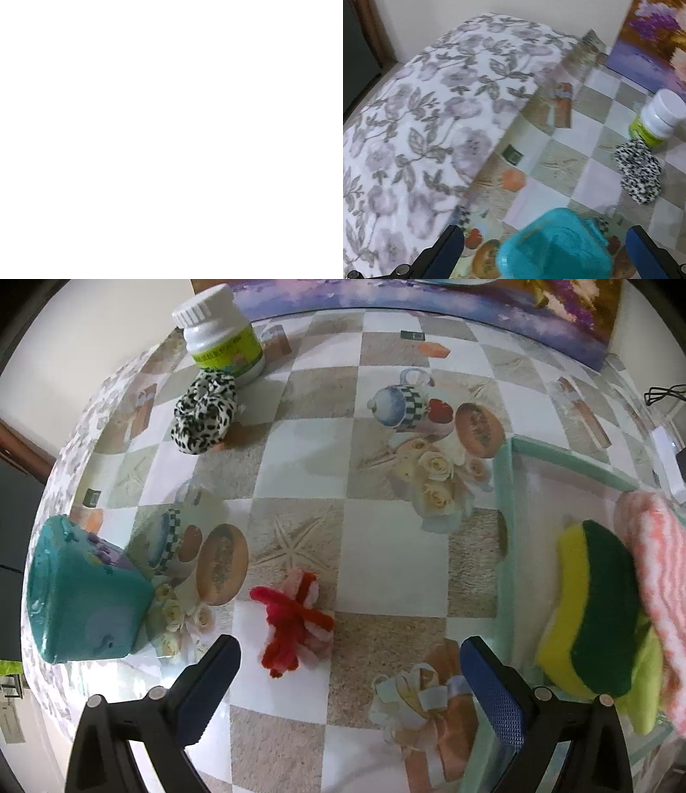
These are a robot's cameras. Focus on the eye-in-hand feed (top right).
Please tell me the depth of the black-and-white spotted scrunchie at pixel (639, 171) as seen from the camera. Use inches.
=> 8.7 inches
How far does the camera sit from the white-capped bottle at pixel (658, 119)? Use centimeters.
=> 20.5 centimeters
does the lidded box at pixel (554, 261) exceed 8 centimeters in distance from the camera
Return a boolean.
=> true
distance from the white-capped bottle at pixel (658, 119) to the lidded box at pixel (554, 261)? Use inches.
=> 8.3 inches
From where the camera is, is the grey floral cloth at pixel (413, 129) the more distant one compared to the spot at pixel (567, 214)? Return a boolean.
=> true
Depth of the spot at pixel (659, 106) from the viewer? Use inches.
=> 7.7 inches
